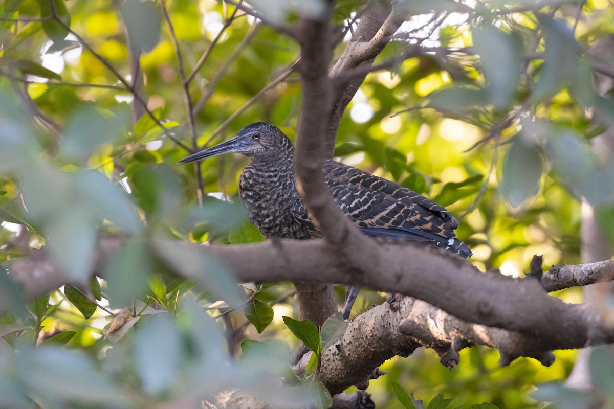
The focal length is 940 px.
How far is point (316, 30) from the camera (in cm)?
72.6
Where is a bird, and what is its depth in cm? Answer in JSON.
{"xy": [344, 188], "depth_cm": 139.8}
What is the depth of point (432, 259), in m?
0.828
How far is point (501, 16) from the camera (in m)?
0.736
